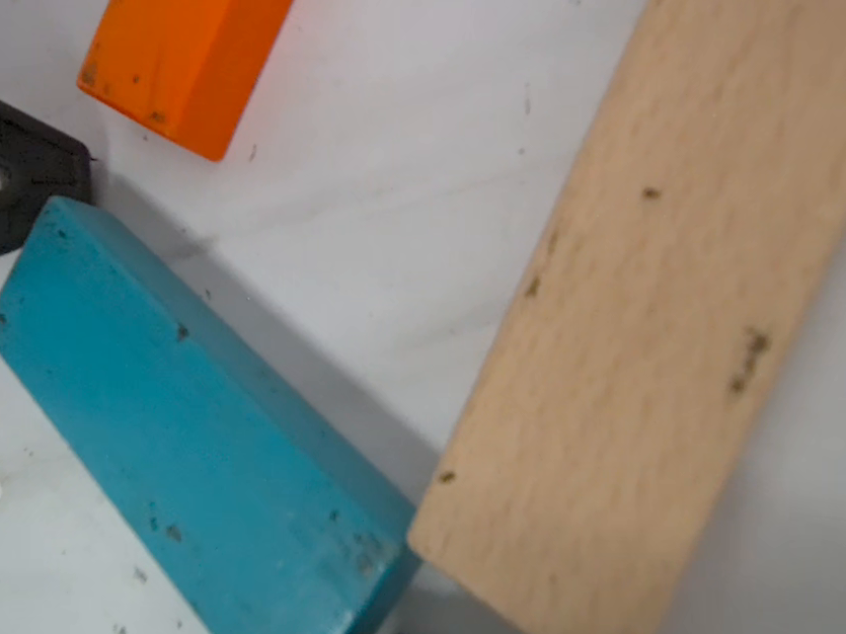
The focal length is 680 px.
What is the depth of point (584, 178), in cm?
8.1
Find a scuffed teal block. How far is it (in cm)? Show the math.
Pixel: (187, 443)
Edges: (114, 505), (281, 378)
Size in the image = sqrt((281 - 114)^2 + (505 - 378)^2) = 210 px
True size: about 3.1 cm
Distance from the camera = focal length * true size / size in the image = 680 * 3.1 / 210 = 10.0 cm
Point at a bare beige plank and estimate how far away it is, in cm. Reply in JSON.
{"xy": [720, 222], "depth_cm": 7.5}
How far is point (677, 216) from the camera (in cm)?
7.7
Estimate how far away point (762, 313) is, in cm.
7.2
